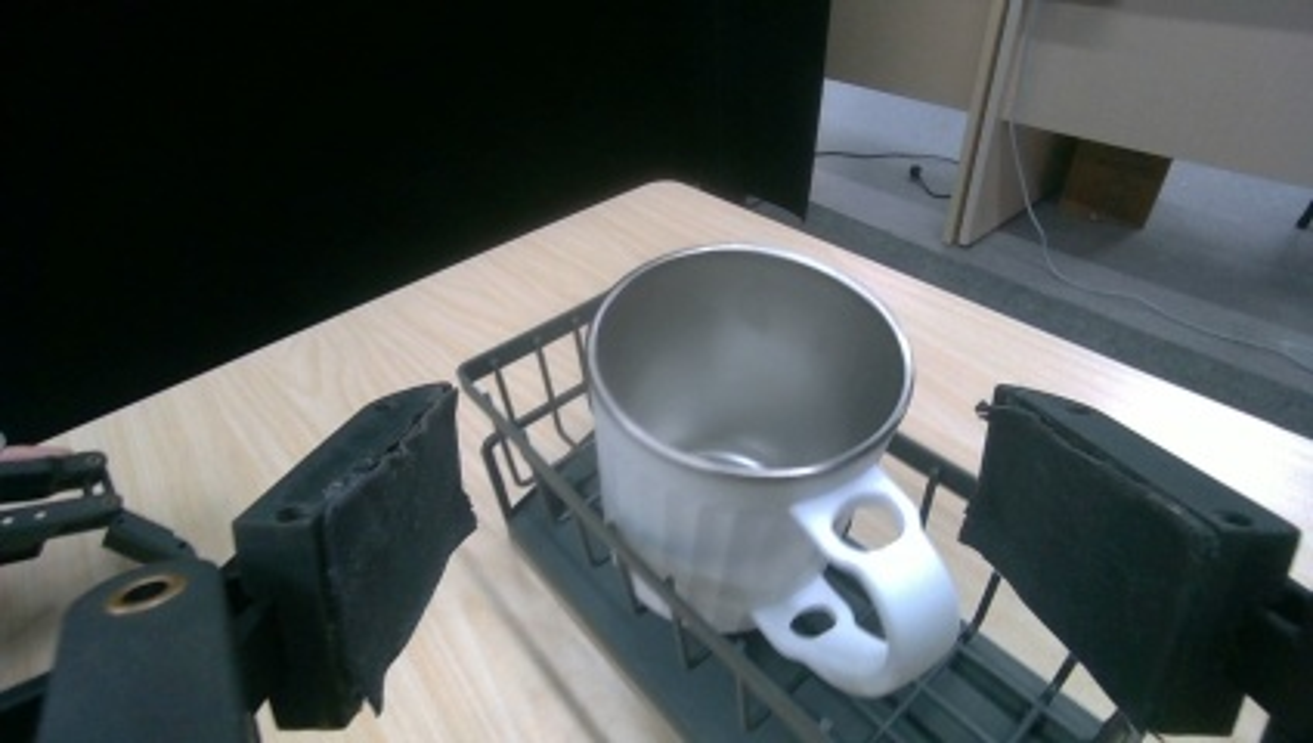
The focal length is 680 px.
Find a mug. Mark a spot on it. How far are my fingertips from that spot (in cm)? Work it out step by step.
Where the fingertips would meet: pixel (708, 410), depth ≈ 11.2 cm
Mug: pixel (750, 354), depth ≈ 23.2 cm
Ahead = object depth − fingertip depth = 23.2 − 11.2 = 12.0 cm
Right of the fingertips ≈ 2.4 cm
Down from the fingertips ≈ -1.2 cm
Total distance = √(ahead² + right² + down²) = √(12.0² + 2.4² + (-1.2)²) = 12.3 cm
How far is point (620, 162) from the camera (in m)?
1.353
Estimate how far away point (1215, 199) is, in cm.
178.7
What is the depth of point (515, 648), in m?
0.282
